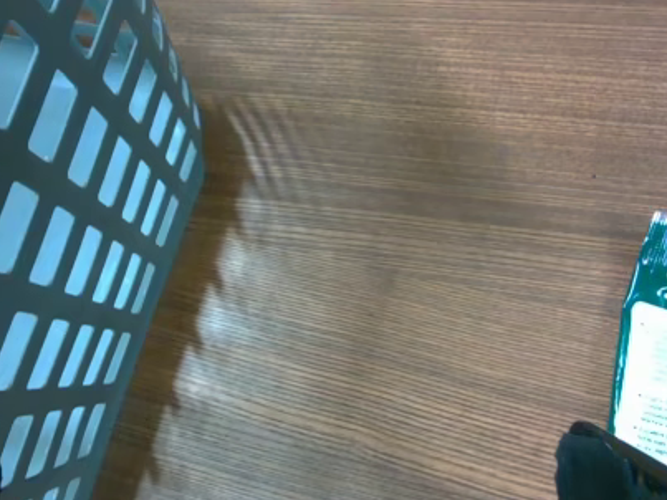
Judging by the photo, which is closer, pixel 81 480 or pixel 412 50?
pixel 81 480

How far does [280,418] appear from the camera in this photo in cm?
29.1

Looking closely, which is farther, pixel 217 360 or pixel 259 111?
pixel 259 111

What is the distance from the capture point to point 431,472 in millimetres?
275

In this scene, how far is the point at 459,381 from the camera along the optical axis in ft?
0.935

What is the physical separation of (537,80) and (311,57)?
13.6 centimetres

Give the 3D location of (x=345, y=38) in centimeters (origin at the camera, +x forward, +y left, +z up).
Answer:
(35.0, -0.6, 13.5)

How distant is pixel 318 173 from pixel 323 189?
0.011 m

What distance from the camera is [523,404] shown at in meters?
0.279

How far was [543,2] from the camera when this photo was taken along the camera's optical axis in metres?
0.338

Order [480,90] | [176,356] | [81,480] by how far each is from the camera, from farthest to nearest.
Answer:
[480,90], [176,356], [81,480]

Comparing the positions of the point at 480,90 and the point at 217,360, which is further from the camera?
the point at 480,90

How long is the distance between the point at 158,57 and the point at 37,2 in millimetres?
92

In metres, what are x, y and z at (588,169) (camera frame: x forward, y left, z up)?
(0.307, -0.137, 0.043)

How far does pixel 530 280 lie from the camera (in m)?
0.295

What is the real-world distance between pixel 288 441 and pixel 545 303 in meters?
0.154

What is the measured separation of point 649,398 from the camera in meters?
0.262

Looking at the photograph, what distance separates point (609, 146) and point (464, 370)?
0.146 m

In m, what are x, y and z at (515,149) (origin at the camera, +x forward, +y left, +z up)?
(0.316, -0.102, 0.056)

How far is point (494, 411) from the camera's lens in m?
0.279

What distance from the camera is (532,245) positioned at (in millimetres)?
300

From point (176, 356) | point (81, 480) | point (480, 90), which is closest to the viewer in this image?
point (81, 480)

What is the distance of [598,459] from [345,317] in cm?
22.1
